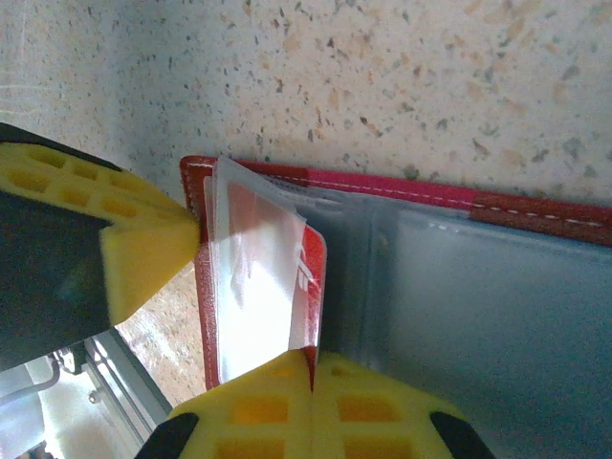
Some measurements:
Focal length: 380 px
Q1. which of the red card located at (313, 288) and the open wallet located at (535, 205) does the camera see from farther away
Options: the red card | the open wallet
A1. the red card

Q2. Please estimate how far the open wallet located at (535, 205) lies from the spot at (358, 317).
Options: 2.5 centimetres | 5.1 centimetres
A2. 5.1 centimetres

Q3. Is the spot at (87, 199) less than 6.5 centimetres away from where the picture was taken?
Options: No | Yes
A3. No

